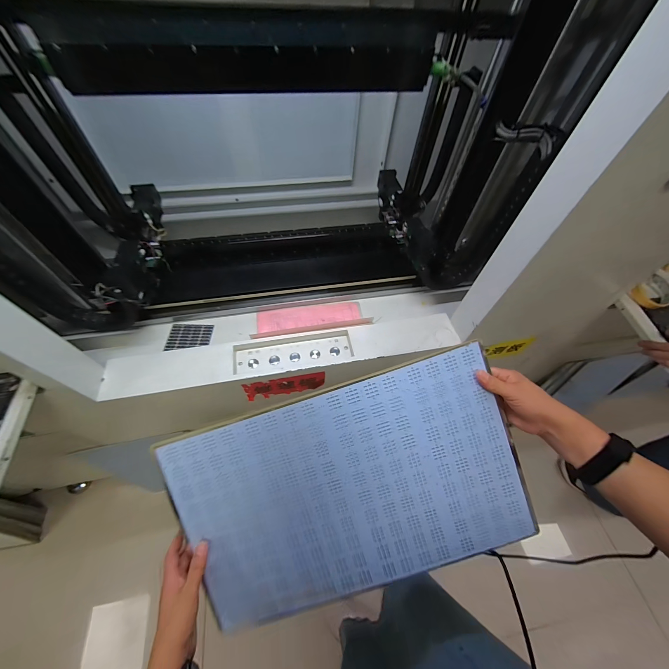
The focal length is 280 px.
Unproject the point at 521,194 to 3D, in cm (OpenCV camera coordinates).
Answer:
(39.3, -29.5, 59.3)

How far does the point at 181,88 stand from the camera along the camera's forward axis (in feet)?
1.563

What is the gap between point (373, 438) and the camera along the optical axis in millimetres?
403

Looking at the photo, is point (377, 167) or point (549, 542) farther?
point (549, 542)

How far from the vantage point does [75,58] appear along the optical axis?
0.422m

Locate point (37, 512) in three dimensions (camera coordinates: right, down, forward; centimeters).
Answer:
(-101.5, 60.9, 96.3)

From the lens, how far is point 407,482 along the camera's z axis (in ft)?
1.338

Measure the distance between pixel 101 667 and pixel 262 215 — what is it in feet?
6.133

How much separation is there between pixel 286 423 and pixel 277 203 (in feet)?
3.026

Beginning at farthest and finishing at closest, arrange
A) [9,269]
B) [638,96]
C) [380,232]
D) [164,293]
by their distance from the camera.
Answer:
[380,232] → [164,293] → [9,269] → [638,96]

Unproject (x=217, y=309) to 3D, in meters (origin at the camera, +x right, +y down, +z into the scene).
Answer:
(-0.327, -0.070, 0.791)

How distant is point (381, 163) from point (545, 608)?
6.976ft

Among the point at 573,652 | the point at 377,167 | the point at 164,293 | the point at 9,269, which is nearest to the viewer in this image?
the point at 9,269

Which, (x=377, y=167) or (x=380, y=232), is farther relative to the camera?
(x=377, y=167)

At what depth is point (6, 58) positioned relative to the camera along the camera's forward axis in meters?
0.484

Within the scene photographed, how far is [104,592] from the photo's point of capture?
1.216m

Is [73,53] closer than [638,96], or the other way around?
[638,96]

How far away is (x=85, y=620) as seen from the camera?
1136 millimetres

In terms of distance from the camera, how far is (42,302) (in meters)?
0.577

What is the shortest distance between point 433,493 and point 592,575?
1454 millimetres

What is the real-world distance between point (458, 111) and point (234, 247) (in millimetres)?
707

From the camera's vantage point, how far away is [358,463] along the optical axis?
40.4 centimetres

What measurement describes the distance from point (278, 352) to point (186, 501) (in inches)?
14.03
